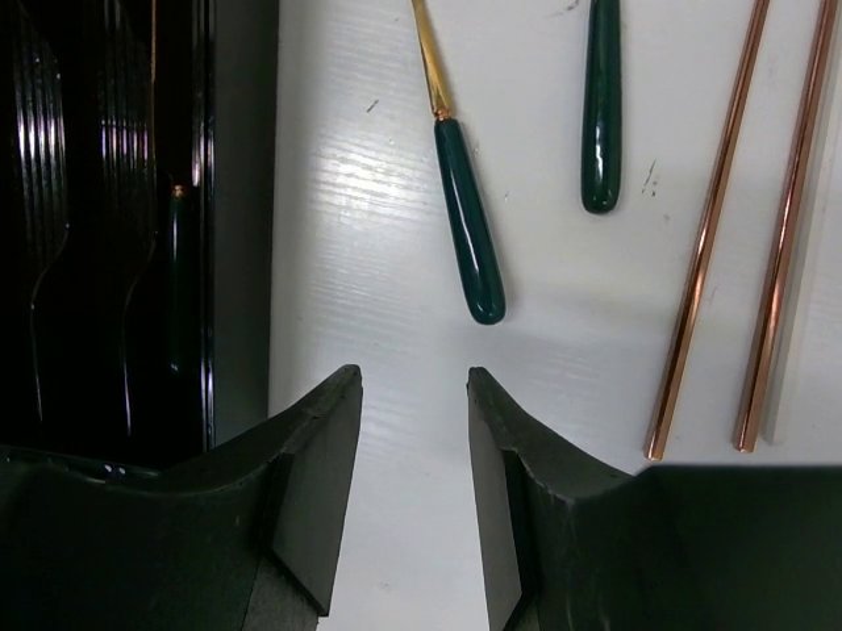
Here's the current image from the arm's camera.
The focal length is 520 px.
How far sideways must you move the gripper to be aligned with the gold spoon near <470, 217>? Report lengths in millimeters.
20 millimeters right
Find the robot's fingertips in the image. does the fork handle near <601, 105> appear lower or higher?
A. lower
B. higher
B. higher
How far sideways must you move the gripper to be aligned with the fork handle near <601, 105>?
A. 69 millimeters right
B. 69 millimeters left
A. 69 millimeters right
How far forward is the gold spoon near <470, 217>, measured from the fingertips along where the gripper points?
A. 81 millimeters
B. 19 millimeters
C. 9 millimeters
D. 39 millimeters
A. 81 millimeters
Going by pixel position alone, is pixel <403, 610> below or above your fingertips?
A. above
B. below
B. below
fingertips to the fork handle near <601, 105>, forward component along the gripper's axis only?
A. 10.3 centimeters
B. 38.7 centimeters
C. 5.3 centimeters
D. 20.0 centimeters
A. 10.3 centimeters
